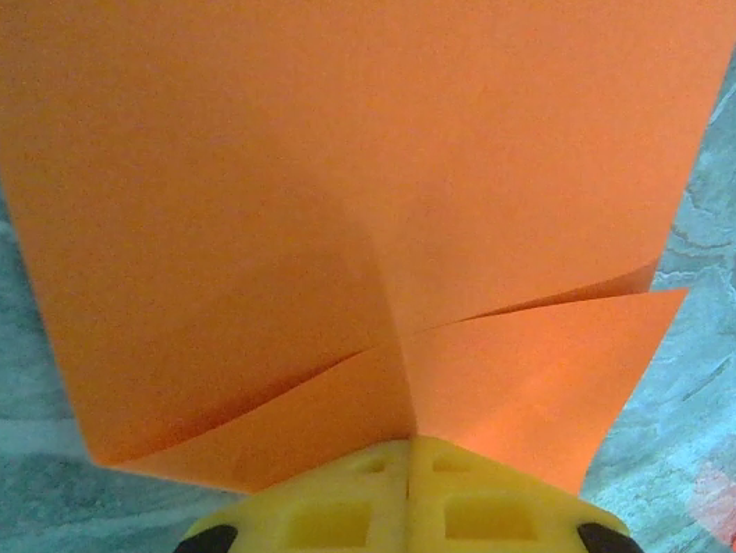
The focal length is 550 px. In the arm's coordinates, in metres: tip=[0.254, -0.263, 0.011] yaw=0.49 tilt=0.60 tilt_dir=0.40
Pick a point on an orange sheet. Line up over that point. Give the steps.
Orange sheet: at (291, 151)
Spot straight below the gripper: (401, 466)
Offset right in the image: about -0.015 m
Offset up in the image: about 0.059 m
Image right, in the arm's axes = (cos(yaw), sin(yaw)) = (cos(0.49), sin(0.49)) = (0.882, 0.471)
Image up, in the arm's axes = (-sin(yaw), cos(yaw)) = (-0.471, 0.882)
Move = offset right * image right + offset up * image up = -0.015 * (0.882, 0.471) + 0.059 * (-0.471, 0.882) = (-0.041, 0.045) m
New position = tip + move = (0.254, -0.263) + (-0.041, 0.045) = (0.213, -0.218) m
Length of the move = sqrt((-0.041)^2 + 0.045^2) = 0.061 m
Lined up before the move (within 0.02 m)? 0.061 >= 0.02, so no
